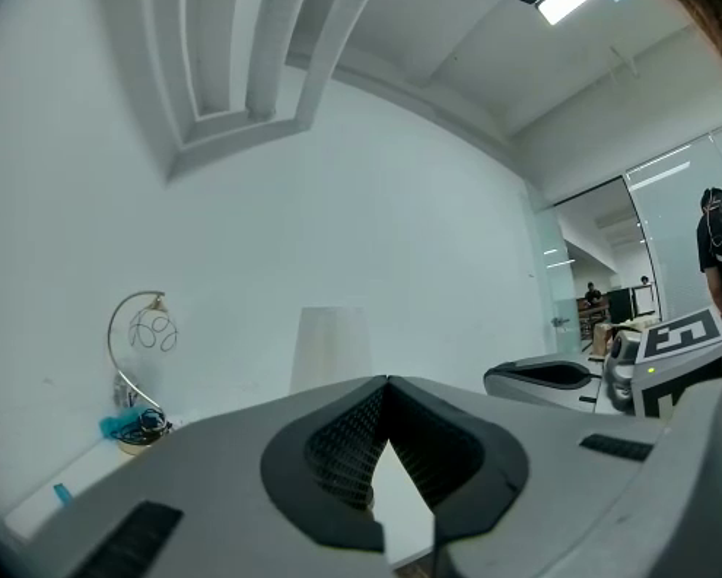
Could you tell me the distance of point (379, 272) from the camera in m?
0.955

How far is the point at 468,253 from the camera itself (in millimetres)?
1213

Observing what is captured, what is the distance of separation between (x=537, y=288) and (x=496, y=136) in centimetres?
199.9

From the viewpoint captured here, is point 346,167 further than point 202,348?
Yes

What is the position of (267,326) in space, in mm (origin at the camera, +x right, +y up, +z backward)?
(-323, -131, -750)

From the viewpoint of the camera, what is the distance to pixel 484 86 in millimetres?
1661

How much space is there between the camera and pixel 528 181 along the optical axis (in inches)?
74.34

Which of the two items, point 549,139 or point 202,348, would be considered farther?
point 549,139

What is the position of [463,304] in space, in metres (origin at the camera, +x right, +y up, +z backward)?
(0.556, -0.093, -1.127)

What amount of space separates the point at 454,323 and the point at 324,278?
2.309 ft

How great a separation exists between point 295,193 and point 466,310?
40.83 inches

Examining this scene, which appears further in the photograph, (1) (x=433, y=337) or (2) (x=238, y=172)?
(1) (x=433, y=337)

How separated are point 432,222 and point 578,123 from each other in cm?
281.3

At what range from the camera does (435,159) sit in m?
1.242

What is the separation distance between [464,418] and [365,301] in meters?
0.843

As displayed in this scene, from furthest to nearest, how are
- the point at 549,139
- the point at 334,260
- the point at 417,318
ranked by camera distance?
the point at 549,139, the point at 417,318, the point at 334,260

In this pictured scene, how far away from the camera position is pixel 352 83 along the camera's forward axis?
1105 mm

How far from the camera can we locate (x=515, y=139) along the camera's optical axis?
2.263 metres

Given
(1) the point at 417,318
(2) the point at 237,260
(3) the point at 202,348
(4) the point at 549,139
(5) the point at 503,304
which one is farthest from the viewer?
(4) the point at 549,139

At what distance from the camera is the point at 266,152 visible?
82.0 centimetres

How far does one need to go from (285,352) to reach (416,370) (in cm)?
56.6

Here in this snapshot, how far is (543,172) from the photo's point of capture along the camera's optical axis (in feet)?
6.635

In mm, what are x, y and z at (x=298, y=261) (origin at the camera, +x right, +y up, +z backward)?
(-238, 99, -824)
